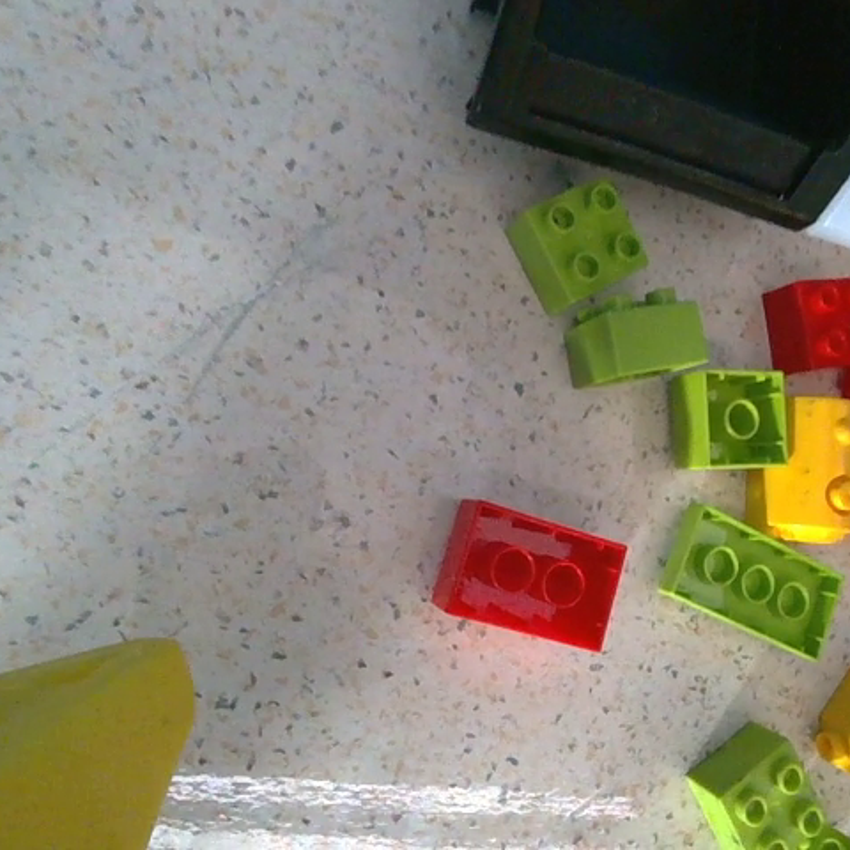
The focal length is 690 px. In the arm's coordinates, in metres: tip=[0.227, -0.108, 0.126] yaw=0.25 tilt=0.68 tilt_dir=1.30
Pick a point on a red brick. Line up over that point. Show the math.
Red brick: pixel (530, 574)
Spot straight below the gripper: (381, 580)
Gap right in the image ≈ 0.038 m
Gap up in the image ≈ 0.003 m
Image right, in the arm's axes = (cos(yaw), sin(yaw)) = (cos(0.25), sin(0.25)) = (0.969, 0.247)
Image up, in the arm's axes = (-sin(yaw), cos(yaw)) = (-0.247, 0.969)
Move = gap right × image right + gap up × image up = 0.038 × (0.969, 0.247) + 0.003 × (-0.247, 0.969) = (0.036, 0.012) m
Target = tip + move = (0.227, -0.108) + (0.036, 0.012) = (0.263, -0.096) m
Length of the move = √(0.036² + 0.012²) = 0.038 m
Lined up before moving (within 0.02 m)? 0.038 ≥ 0.02, so no
